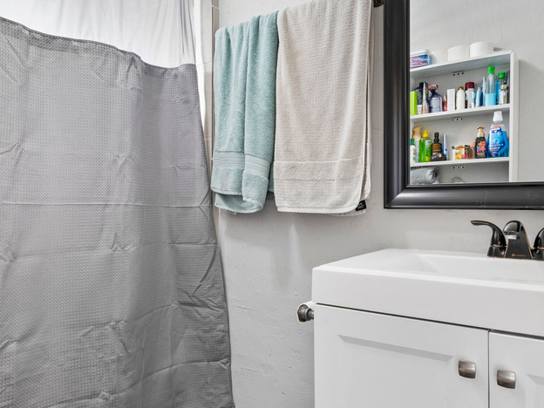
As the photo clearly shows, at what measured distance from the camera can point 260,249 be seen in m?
1.59

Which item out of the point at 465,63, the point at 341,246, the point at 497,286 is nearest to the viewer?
the point at 497,286

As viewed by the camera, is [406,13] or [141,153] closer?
[406,13]

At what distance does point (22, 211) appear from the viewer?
3.99 ft

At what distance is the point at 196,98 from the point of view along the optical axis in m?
1.66

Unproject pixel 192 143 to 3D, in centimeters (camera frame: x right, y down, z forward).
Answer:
(-29, -22, 164)

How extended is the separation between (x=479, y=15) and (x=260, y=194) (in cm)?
79

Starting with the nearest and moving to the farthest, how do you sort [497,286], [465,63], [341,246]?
1. [497,286]
2. [465,63]
3. [341,246]

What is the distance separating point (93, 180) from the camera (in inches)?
53.6

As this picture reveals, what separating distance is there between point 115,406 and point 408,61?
1.32 meters

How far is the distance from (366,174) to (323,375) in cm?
57

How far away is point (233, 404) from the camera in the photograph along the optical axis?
5.48 feet

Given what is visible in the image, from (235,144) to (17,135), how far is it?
2.03 ft

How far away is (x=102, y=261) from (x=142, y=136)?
1.40 feet

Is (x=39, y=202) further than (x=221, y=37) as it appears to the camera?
No

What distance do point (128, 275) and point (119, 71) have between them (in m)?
0.64

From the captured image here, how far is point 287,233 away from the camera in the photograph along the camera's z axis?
4.99 feet

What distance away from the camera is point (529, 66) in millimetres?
1094

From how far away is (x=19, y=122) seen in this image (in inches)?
47.8

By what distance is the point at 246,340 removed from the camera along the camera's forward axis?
1636mm

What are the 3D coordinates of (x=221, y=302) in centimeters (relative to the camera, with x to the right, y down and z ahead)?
(-19, 36, 167)

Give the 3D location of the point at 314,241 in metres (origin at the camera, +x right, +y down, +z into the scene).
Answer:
(0.14, 0.12, 1.46)
